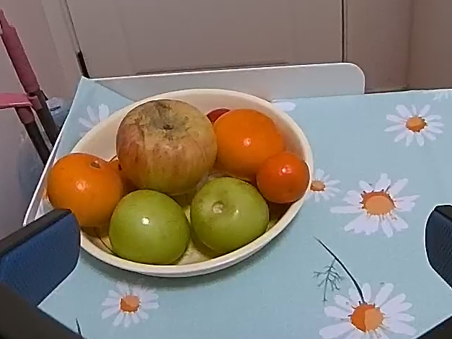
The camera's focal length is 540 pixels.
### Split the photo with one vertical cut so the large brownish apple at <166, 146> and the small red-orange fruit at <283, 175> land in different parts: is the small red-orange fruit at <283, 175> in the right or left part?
Right

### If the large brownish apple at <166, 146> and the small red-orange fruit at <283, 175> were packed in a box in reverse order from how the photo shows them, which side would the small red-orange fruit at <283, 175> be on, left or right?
Left

